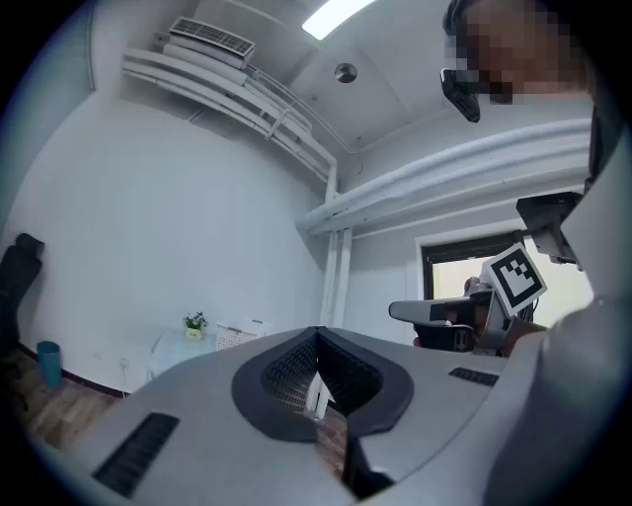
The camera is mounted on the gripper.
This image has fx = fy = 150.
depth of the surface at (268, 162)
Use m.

1.582

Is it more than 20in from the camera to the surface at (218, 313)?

yes

